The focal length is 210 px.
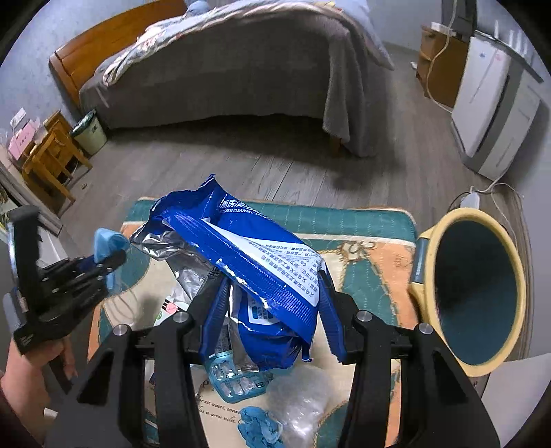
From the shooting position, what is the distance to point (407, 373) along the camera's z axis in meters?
0.054

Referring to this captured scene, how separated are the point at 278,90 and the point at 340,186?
346 mm

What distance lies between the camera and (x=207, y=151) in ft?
2.579

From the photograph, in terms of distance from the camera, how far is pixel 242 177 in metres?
0.681

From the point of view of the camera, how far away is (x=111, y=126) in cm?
106.3

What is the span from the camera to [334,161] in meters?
0.668

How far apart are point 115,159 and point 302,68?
1120mm

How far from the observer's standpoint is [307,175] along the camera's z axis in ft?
2.132

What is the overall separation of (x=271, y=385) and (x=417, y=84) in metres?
1.797

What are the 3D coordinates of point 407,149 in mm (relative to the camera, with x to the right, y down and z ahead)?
(525, -297, 665)

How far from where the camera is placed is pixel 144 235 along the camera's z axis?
0.138 m

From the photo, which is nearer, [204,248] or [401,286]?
[204,248]

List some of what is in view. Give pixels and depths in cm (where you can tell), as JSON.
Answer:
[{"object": "rug", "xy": [372, 221], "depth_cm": 27.1}, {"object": "blue wipes packet", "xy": [255, 255], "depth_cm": 11.2}, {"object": "yellow bin", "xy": [475, 293]}]

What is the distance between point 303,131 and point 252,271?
78.3cm

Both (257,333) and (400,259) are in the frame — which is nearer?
(257,333)

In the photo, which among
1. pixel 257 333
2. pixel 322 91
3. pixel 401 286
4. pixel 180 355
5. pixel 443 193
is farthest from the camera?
pixel 443 193

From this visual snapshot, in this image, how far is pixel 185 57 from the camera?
0.534 metres

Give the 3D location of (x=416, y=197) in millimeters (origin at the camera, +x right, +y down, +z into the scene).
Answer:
(457, -88, 556)
